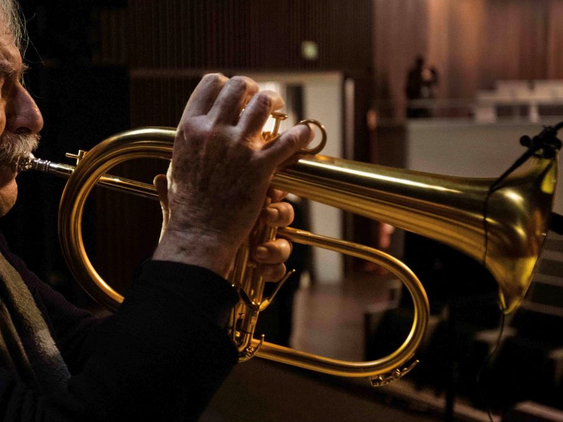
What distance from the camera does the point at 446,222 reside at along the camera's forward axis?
109cm

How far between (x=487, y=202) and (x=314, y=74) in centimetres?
722

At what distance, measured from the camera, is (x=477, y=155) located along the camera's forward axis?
8817 mm

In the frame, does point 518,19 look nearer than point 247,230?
No

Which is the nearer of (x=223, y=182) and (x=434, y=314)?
(x=223, y=182)

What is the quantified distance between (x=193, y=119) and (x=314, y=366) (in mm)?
496

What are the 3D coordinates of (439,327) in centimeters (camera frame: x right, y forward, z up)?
(82, 416, -61)

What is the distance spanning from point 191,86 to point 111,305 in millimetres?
4922

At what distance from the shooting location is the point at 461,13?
11.2 meters

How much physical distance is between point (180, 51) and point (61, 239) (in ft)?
15.9

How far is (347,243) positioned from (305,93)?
23.7 feet

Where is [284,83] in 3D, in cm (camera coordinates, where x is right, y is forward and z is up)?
(3, 782, 129)

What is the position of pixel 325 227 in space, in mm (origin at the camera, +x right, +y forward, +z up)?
(450, 8157, -175)

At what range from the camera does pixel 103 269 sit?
4885 millimetres

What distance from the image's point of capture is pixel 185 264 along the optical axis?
0.86 m

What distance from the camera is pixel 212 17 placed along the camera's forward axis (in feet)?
20.8

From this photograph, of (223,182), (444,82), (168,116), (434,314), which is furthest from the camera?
(444,82)

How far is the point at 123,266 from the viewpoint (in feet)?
15.8

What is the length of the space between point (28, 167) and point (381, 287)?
22.3 feet

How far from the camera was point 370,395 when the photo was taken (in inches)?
162

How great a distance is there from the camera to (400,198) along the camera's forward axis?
3.48 ft

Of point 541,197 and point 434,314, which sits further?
point 434,314

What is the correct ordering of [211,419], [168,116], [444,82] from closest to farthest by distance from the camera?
1. [211,419]
2. [168,116]
3. [444,82]
